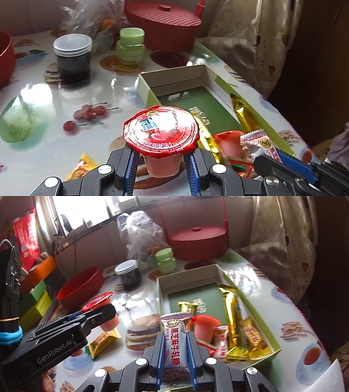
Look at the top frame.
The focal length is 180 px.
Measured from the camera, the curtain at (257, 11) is 0.596 m away.
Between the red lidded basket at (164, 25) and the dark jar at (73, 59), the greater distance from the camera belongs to the red lidded basket.
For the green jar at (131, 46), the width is 0.057 m.
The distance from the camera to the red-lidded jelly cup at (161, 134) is 0.103 m.
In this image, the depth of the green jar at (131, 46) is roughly 0.336 m.
